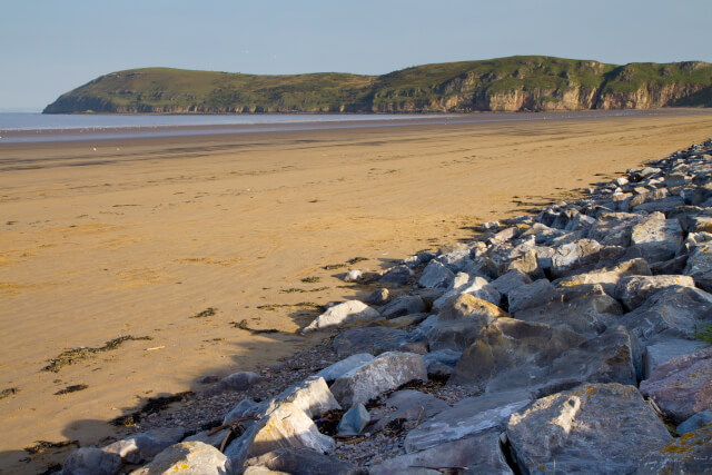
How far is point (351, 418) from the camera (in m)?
3.496
